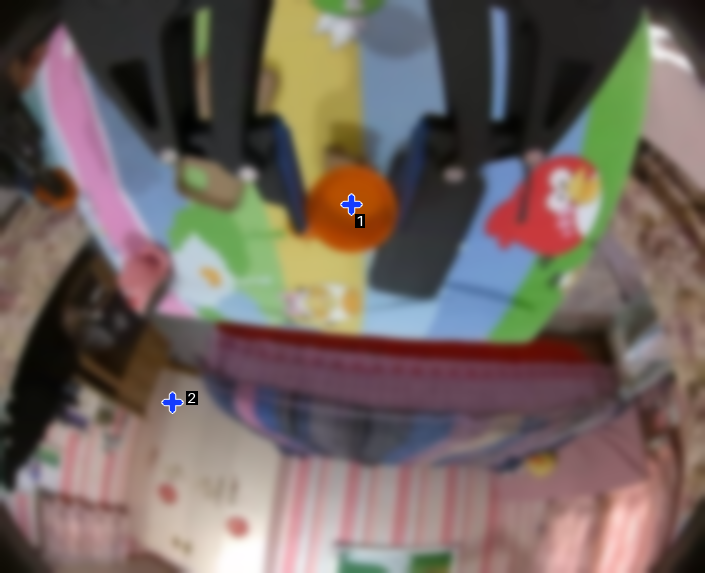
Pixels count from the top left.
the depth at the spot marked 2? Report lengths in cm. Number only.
210.9
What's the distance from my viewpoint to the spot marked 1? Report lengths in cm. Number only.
11.2
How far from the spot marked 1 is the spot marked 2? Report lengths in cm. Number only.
291.4
